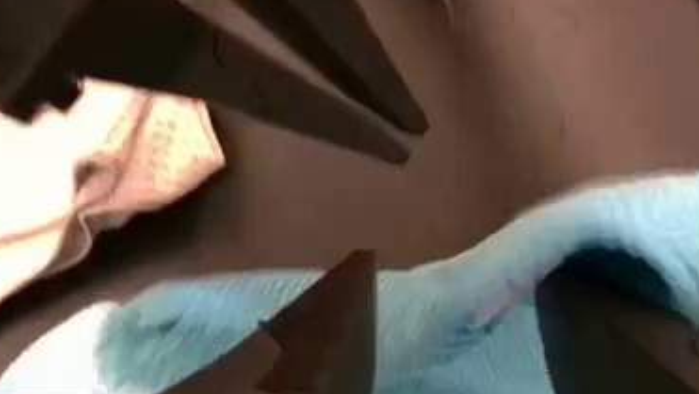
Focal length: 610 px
Estimate depth: point <475, 6>.
10.6 inches
Find the distance between point <117, 149> and the camera.
10.6 inches
Point <134, 97> closer than 20 inches to the lens? Yes or no?
yes
What distance is there between point <87, 232> and point <134, 97>?
2.6 inches
does point <215, 208> exceed 30 inches in distance from the camera
Yes or no?
no
Measure the straight-line distance from point <475, 6> to point <236, 34>.
7.1 inches
